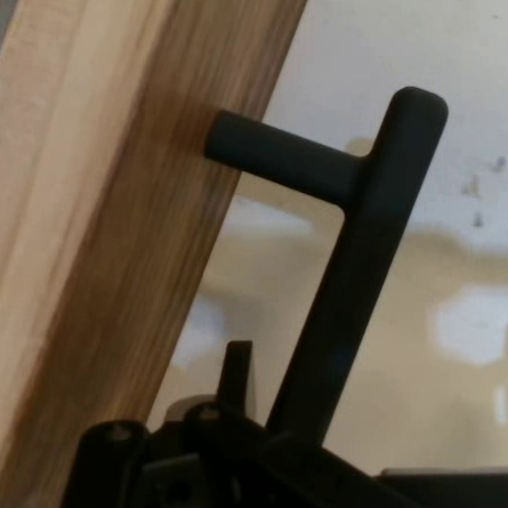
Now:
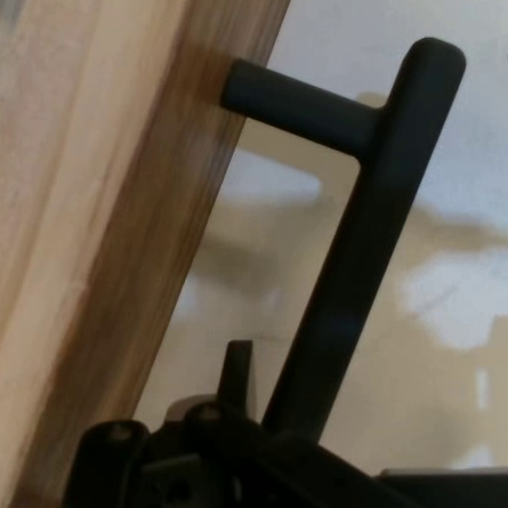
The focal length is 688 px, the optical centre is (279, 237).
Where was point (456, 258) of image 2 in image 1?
out of view
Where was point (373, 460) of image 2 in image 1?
out of view
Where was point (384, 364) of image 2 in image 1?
out of view
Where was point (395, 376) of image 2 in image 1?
out of view
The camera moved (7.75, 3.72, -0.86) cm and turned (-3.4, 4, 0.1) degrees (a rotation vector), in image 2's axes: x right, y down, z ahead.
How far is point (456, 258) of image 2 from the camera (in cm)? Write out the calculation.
In image 1: out of view, so can't triangulate
Depth by eye ≈ 23.8 cm
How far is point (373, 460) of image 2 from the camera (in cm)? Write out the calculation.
In image 1: out of view, so can't triangulate
Depth by eye ≈ 24.1 cm
